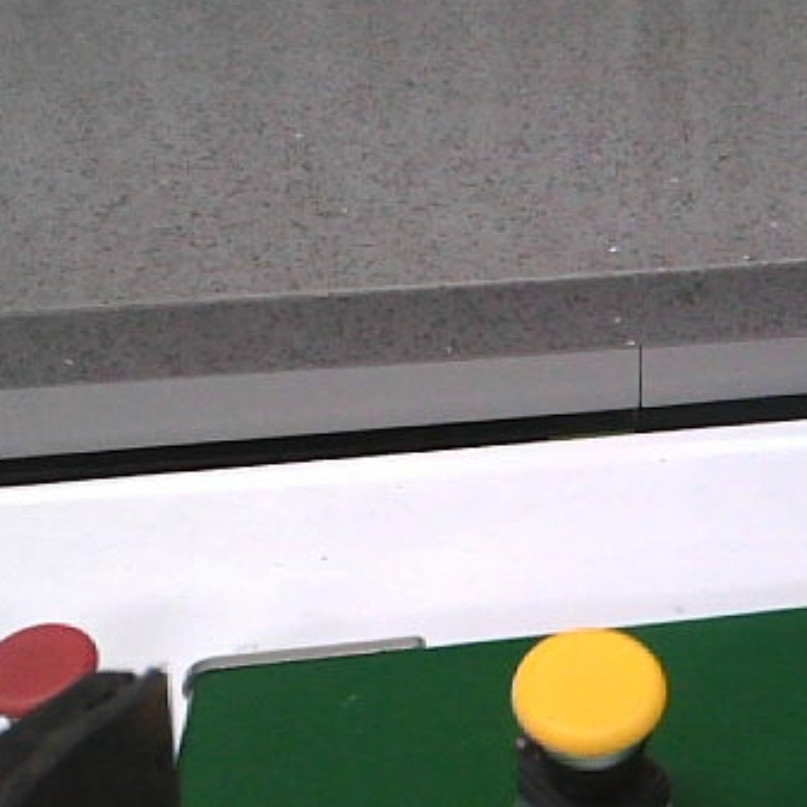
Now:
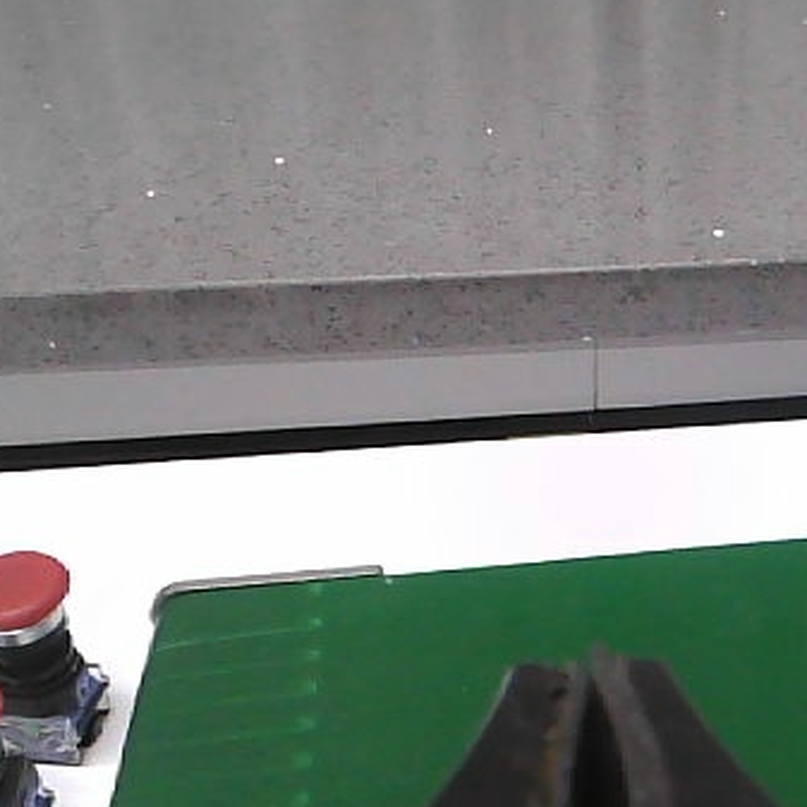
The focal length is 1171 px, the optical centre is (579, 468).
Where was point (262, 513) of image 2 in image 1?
[295, 533]
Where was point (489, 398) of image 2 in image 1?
[529, 401]
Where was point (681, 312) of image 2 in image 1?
[733, 313]
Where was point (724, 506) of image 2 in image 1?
[778, 522]
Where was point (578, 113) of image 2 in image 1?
[618, 67]
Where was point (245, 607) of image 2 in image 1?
[279, 690]
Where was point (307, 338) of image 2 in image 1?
[336, 348]
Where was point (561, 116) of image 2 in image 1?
[600, 70]
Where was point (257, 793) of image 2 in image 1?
out of view
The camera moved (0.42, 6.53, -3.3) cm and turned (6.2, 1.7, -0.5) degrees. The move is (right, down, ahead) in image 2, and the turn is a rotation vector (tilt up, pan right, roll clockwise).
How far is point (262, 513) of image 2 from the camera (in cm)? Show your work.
Same point in image 1: (295, 533)
Lens distortion: small
With the camera's turn undone = (295, 533) rotated by (-6.2, -1.7, 0.5) degrees = (253, 660)
Shift in y = 660 - 513 = 147 px
Pixels from centre = 660 - 468 = 192 px
Depth = (focal length * move down - pixels from centre * move ahead) / shift = (1171 * 6.53 - 192 * (-3.3)) / 147 = (7646.63 - (-633.6)) / 147 = 8280.23 / 147 = 56.3 cm
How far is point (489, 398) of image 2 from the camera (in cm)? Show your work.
Same point in image 1: (529, 401)
Lens distortion: small
With the camera's turn undone = (529, 401) rotated by (-6.2, -1.7, 0.5) degrees = (494, 527)
Shift in y = 527 - 398 = 129 px
Pixels from centre = 527 - 468 = 59 px
Depth = (focal length * move down - pixels from centre * move ahead) / shift = (1171 * 6.53 - 59 * (-3.3)) / 129 = (7646.63 - (-194.7)) / 129 = 7841.33 / 129 = 60.8 cm
